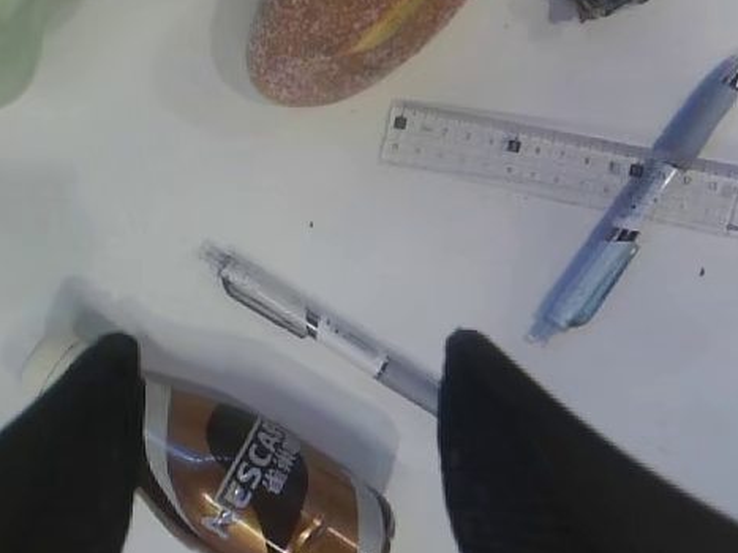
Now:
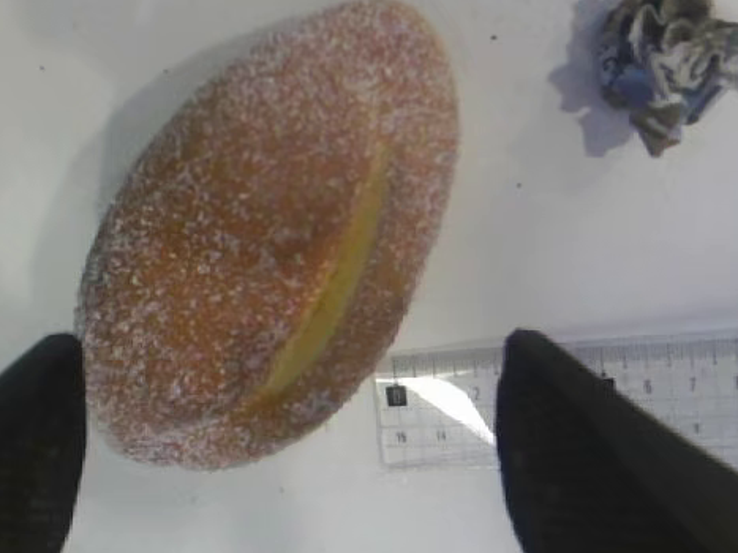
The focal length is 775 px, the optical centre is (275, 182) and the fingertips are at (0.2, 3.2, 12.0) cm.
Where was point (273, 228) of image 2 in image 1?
out of view
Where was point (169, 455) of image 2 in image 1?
[285, 83]
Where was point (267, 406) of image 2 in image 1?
[352, 55]
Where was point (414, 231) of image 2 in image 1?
out of view
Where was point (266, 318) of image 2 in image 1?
[371, 3]
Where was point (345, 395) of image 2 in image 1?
[395, 55]
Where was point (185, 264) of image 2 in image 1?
out of view
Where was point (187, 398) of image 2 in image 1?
[318, 33]
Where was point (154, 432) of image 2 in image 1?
[291, 54]
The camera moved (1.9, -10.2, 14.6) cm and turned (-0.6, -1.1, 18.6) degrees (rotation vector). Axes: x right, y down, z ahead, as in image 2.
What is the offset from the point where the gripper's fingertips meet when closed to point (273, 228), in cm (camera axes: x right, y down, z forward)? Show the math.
Same point in image 1: out of view, so can't triangulate
Estimated depth ≈ 13.6 cm
Right of the camera = (x - centre x) * depth / focal length = (273 - 275) * 13.6 / 775 = 0.0 cm
Down from the camera = (y - centre y) * depth / focal length = (228 - 182) * 13.6 / 775 = 0.8 cm
Offset = (right, down, depth) - fingertips = (0.0, 0.8, 13.6) - (0.2, 3.2, 12.0) = (-0.2, -2.4, 1.6) cm
Between the fingers? no
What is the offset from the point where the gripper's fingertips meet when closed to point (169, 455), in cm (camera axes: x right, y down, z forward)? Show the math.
Same point in image 1: (285, 83)
Lens distortion: small
Without the rotation = (285, 83) rotated by (0.6, 1.1, -18.6) degrees = (266, 74)
Parallax in y = 74 - 455 = -381 px
Pixels from centre = 74 - 182 = -108 px
Depth = (focal length * move down - pixels from centre * move ahead) / parallax = (775 * (-10.2) - (-108) * 14.6) / (-381) = (-7905 - (-1576.8)) / (-381) = -6328.2 / (-381) = 16.6 cm
Right of the camera = (x - centre x) * depth / focal length = (169 - 275) * 16.6 / 775 = -2.3 cm
Down from the camera = (y - centre y) * depth / focal length = (455 - 182) * 16.6 / 775 = 5.8 cm
Offset = (right, down, depth) - fingertips = (-2.3, 5.8, 16.6) - (0.2, 3.2, 12.0) = (-2.5, 2.6, 4.6) cm
Between the fingers? no
